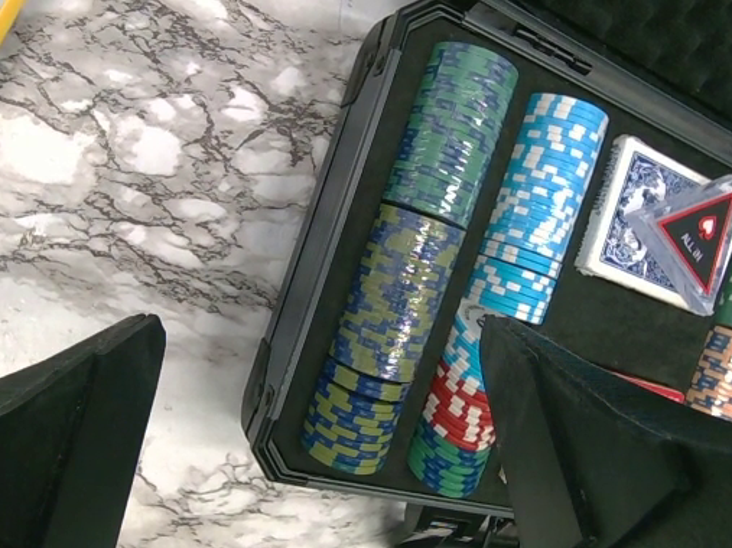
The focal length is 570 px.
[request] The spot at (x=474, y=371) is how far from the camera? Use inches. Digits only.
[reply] 9.7
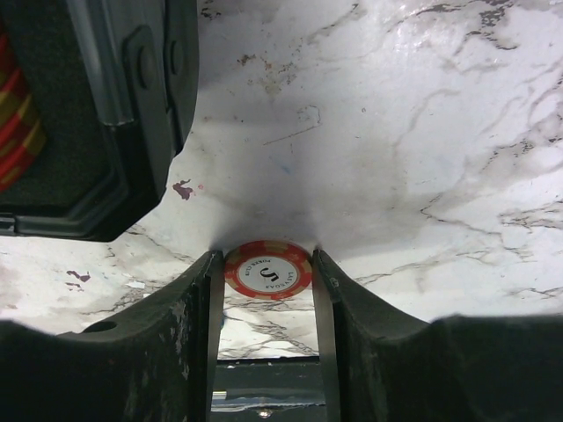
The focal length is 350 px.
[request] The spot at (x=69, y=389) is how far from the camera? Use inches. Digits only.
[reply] 1.7
